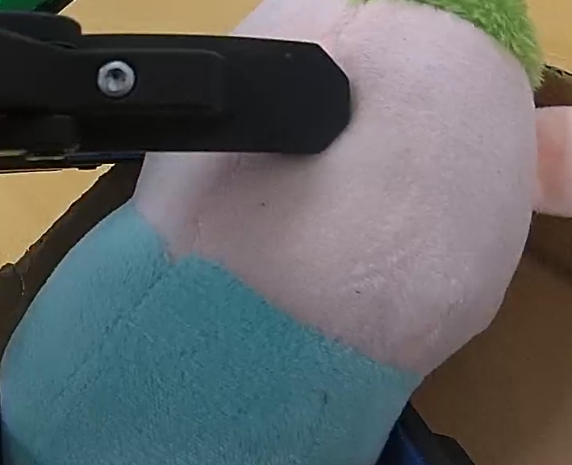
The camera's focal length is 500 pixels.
**Question:** How far is it from the spot at x=361, y=244 over to the spot at x=486, y=371 (cm)? A rough figure will do. Number only.
**Answer:** 7

**Question:** The spot at x=507, y=398 — depth (cm)? A rough figure will do. Number only.
**Answer:** 11

**Question:** which is deeper the spot at x=486, y=371 or the spot at x=486, y=148
**Answer:** spot at x=486, y=371

**Question:** When you look at this photo, can you tell me which of the two, the spot at x=464, y=164 or the spot at x=486, y=460, is positioned farther away from the camera that took it?
**Answer:** spot at x=486, y=460

